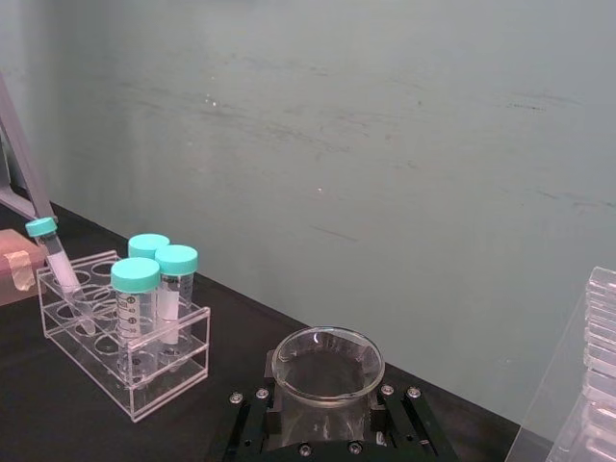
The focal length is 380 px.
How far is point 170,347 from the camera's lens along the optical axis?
0.321 m

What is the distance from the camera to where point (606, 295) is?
0.208 meters

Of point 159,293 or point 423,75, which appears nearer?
point 159,293

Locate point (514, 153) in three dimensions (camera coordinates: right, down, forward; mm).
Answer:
(335, -127, 607)

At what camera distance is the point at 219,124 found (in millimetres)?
922

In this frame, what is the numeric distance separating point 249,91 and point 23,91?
1.047 metres

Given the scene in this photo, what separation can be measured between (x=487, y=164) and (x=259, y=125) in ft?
1.601

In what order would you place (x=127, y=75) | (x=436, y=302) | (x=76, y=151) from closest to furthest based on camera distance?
(x=436, y=302) < (x=127, y=75) < (x=76, y=151)

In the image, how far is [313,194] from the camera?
0.835 m

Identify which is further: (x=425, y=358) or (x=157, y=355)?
(x=425, y=358)

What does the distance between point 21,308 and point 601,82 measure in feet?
2.581

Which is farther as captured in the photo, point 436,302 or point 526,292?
point 436,302

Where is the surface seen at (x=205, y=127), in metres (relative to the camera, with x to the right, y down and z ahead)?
(-0.253, -0.263, 0.948)

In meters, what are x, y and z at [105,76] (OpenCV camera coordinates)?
(-0.588, -0.456, 1.098)

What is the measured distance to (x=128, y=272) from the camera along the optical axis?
27.3cm

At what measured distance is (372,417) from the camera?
136mm

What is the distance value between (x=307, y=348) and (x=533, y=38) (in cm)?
61.8

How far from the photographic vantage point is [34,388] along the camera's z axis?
1.027ft

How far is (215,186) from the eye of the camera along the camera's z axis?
0.983m

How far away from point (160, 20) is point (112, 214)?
0.655m

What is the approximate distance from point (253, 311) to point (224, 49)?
0.659 meters

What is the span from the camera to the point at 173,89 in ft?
3.190

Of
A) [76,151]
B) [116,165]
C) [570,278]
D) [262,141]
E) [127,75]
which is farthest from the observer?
[76,151]
